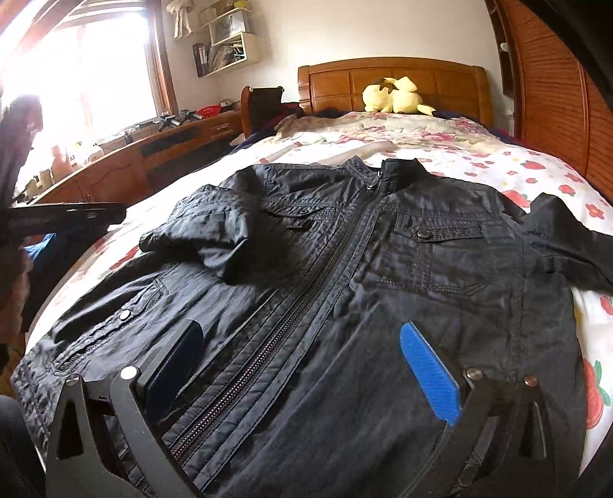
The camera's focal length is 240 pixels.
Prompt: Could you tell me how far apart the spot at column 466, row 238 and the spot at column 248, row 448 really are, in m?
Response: Approximately 0.27 m.

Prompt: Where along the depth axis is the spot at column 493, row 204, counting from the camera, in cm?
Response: That's 25 cm.

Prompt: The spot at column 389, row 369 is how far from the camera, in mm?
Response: Depth: 125 mm.

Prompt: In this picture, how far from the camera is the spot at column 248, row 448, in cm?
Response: Somewhere near 10 cm.

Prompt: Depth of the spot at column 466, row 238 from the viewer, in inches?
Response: It's about 8 in away.

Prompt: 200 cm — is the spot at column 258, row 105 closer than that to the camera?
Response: Yes.

